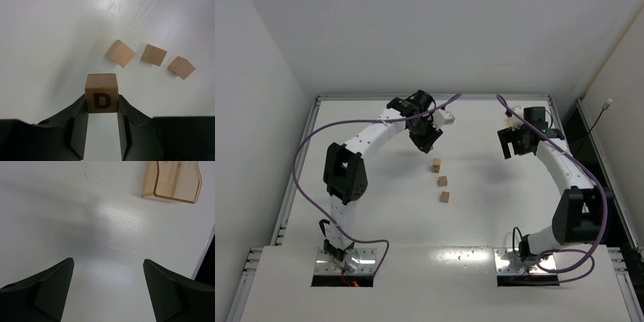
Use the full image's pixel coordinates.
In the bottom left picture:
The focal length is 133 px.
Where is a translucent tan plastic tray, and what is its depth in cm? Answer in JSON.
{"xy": [173, 181], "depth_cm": 26.8}
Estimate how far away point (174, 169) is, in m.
0.262
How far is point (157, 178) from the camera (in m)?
0.202
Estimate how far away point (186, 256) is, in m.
0.318
